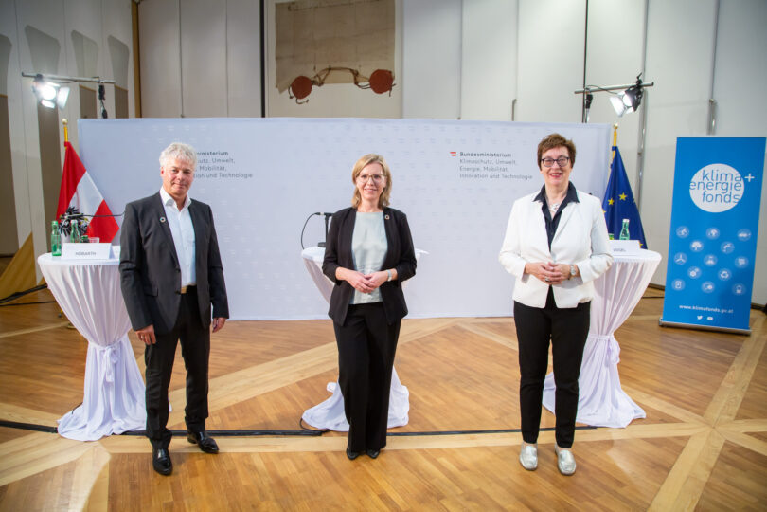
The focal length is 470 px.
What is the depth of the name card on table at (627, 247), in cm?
296.3
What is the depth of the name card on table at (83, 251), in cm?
253.9
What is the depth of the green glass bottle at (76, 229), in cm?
273.8
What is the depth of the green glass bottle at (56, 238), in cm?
273.8
